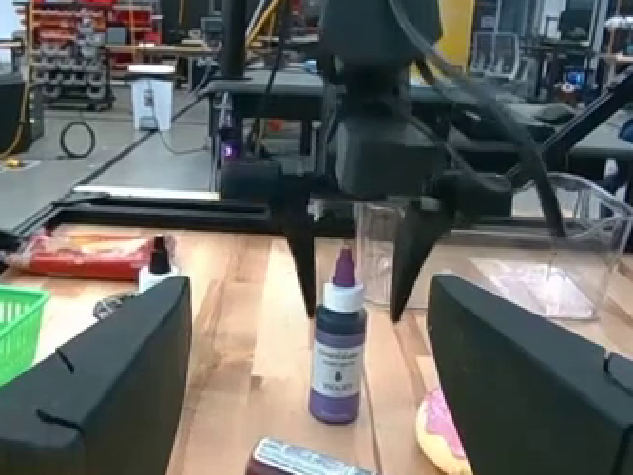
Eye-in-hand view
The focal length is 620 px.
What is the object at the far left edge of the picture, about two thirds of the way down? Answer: It is a plastic basket with slotted sides.
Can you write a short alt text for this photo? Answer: A robot's gripper hovers over a wooden workbench holding bottles, a basket and other items in a workshop.
Confirm or deny: the upright purple-capped bottle seen at column 337, row 346 is wider than 0.8 inches. (Y/N) Answer: Y
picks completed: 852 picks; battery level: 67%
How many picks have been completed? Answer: 852 picks have been completed.
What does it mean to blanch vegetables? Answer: Boil them briefly, then cool them in ice water.
Length of the upright purple-capped bottle seen at column 337, row 346? Answer: ~4.8 inches
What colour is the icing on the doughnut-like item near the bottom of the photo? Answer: The icing is pink.
